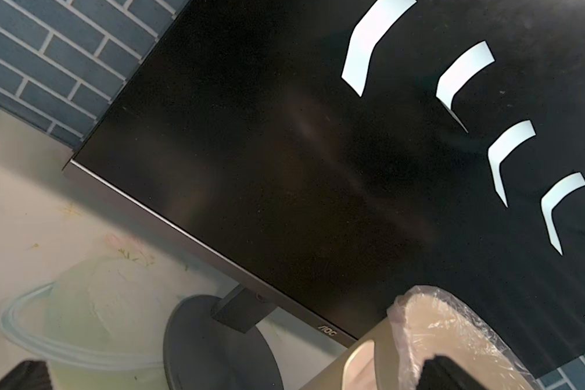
Left or right: which way must the jaws travel to line up with the glossy monitor?
1: right
2: left
=> 1
Tell me the distance between the camera and the glossy monitor.
1: 18.3 centimeters
2: 45.8 centimeters
3: 11.5 centimeters
4: 28.9 centimeters
=> 4
